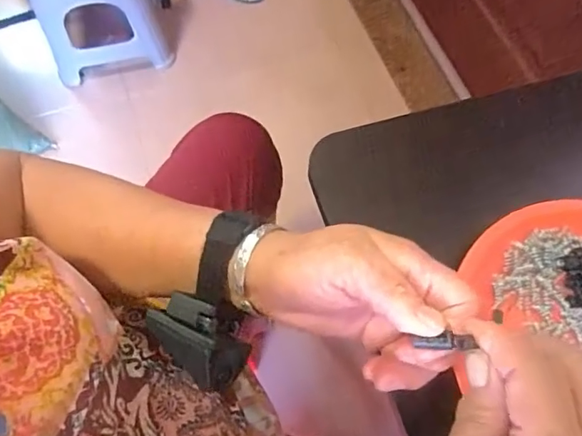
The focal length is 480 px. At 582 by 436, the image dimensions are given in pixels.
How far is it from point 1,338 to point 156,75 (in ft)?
4.195

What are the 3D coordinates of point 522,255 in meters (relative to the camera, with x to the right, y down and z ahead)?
(0.160, 0.026, 0.333)

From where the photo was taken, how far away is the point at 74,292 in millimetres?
265

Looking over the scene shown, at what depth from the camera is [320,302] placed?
0.248 metres

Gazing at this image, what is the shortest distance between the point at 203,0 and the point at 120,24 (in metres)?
0.317

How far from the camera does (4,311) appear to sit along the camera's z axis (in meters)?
0.221

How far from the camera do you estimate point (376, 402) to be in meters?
0.958

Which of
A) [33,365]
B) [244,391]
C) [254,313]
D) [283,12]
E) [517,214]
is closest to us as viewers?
[33,365]

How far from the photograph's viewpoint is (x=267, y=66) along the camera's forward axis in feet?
4.469

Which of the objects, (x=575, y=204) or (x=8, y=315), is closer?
(x=8, y=315)

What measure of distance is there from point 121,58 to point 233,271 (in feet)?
3.899

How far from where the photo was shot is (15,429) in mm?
198

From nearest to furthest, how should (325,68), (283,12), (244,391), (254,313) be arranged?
(254,313) < (244,391) < (325,68) < (283,12)

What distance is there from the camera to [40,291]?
0.245 m

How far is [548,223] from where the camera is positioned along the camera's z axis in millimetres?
336

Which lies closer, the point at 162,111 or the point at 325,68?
the point at 325,68

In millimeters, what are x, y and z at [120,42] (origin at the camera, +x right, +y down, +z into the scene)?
(-446, -457, 1248)

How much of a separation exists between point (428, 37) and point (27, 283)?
145.7cm

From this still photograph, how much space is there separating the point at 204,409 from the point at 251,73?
3.885 feet

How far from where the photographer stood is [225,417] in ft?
1.093

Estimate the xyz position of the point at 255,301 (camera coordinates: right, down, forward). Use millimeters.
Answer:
(-20, 48, 276)

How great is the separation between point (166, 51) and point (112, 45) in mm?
159

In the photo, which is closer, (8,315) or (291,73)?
(8,315)
